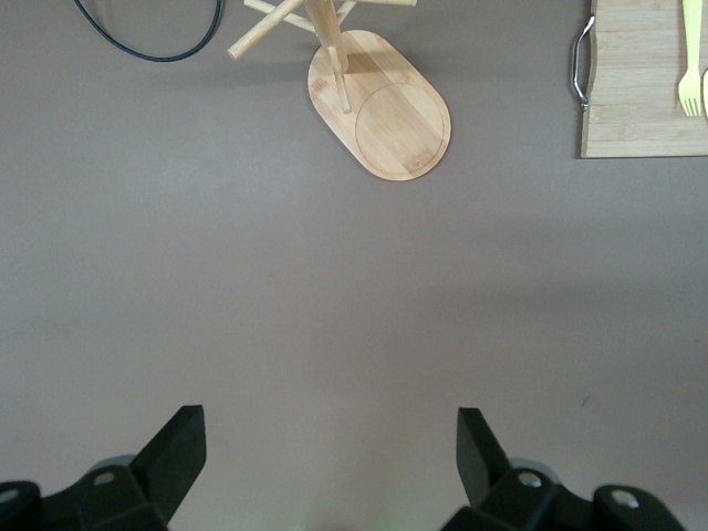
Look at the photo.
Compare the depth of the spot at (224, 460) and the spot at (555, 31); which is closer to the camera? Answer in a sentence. I'd say the spot at (555, 31).
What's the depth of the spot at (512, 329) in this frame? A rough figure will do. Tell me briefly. Roughly 0.63 metres from the viewpoint.
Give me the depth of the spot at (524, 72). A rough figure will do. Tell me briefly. Looks like 0.57 metres.
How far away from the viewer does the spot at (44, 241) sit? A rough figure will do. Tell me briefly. 0.64 metres or so.
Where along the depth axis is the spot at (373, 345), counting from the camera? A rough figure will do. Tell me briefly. Approximately 0.64 metres.
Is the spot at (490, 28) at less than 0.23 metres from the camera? Nope.
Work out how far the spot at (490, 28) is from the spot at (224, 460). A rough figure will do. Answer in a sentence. It's about 0.75 metres.
